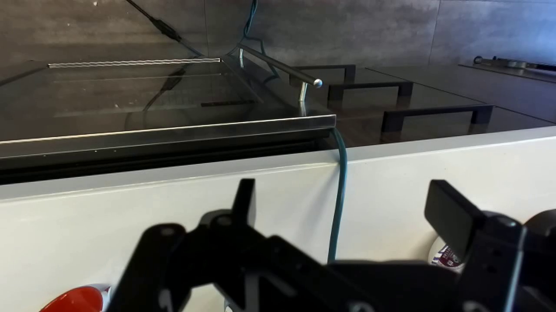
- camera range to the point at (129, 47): 1094 mm
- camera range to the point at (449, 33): 1375 mm
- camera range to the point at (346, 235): 431 mm
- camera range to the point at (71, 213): 314 mm
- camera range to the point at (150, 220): 341 mm
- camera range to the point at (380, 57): 1336 mm
